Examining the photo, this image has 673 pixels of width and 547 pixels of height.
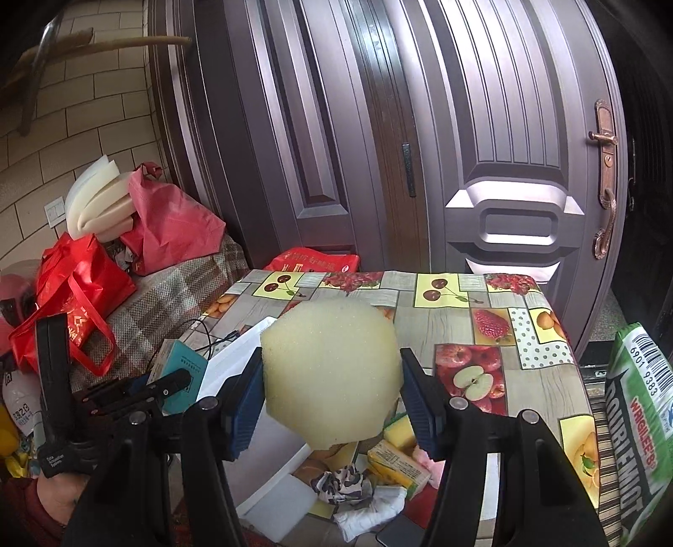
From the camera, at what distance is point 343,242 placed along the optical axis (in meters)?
0.95

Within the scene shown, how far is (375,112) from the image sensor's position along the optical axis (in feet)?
1.79

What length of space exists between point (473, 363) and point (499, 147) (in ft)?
2.04

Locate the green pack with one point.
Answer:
(639,424)

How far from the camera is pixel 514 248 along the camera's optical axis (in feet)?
2.29

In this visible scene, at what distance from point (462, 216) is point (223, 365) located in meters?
0.77

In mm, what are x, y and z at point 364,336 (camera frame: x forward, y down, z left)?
(106, 21, -13)

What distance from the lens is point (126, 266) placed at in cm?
64.0

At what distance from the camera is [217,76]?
0.63 m

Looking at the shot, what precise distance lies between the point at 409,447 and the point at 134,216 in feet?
2.92

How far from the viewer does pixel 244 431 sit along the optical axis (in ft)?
0.23

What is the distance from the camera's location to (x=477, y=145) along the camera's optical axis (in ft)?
1.95

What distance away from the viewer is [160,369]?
20.2 cm

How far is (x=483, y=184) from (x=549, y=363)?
0.56 meters

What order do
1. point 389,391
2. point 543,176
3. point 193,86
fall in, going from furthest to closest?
point 193,86 → point 543,176 → point 389,391

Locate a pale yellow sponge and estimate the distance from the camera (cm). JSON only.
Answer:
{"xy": [329, 372], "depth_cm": 9.6}

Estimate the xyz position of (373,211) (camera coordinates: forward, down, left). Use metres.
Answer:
(0.822, -0.240, -0.132)

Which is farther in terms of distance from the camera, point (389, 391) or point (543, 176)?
point (543, 176)

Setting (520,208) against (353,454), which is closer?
(353,454)
